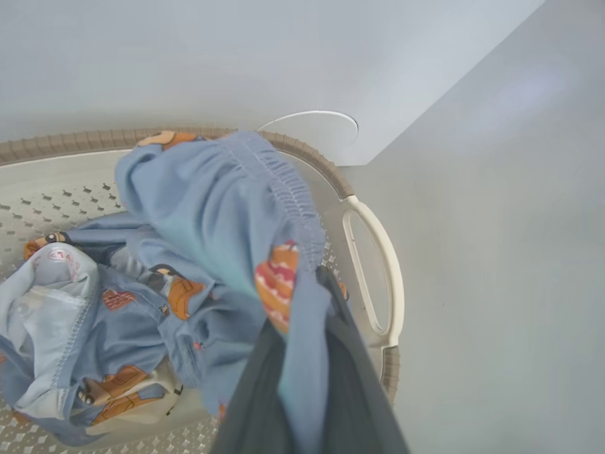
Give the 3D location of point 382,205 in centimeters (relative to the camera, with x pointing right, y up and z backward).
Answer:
(10.8, 2.9, -41.5)

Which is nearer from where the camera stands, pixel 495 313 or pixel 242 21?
pixel 242 21

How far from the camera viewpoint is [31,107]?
165mm

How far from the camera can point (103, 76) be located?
0.519 ft

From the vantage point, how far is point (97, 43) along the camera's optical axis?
0.454 feet

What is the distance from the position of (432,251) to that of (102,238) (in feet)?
1.235

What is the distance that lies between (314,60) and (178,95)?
8.4cm

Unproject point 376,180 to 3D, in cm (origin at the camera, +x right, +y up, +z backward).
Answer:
(10.1, 6.4, -42.2)

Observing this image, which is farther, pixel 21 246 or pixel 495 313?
pixel 495 313

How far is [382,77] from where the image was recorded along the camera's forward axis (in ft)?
0.718

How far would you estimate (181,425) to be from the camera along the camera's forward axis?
0.282m

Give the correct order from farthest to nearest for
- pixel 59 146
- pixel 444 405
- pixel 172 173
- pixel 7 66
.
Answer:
pixel 444 405
pixel 59 146
pixel 7 66
pixel 172 173

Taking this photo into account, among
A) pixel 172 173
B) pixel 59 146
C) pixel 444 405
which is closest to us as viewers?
pixel 172 173

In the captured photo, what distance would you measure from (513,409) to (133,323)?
466 millimetres

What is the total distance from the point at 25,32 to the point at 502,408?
55.7 centimetres

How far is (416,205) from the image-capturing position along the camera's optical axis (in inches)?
17.10

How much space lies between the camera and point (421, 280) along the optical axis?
15.95 inches

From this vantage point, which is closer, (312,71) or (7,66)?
(7,66)

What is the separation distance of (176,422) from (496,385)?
1.263 feet

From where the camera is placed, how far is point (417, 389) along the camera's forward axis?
362 mm

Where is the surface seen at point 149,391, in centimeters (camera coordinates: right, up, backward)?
(-12.2, -13.1, -25.4)

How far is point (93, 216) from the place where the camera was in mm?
240

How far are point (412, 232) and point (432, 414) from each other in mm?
221
